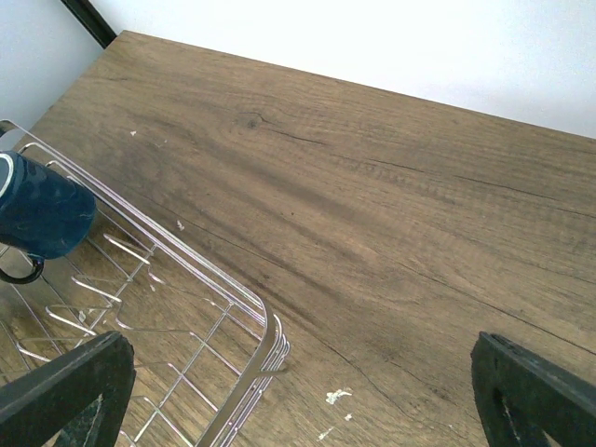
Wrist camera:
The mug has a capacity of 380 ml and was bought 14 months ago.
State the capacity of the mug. 380 ml
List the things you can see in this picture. A dark blue mug, a metal wire rack, a wooden surface, a white wall and two dark gripper fingers are in view.
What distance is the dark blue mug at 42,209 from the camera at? 345 mm, roughly.
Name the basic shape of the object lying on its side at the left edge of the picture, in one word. Cylinder
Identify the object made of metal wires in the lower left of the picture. It is a wire dish rack.
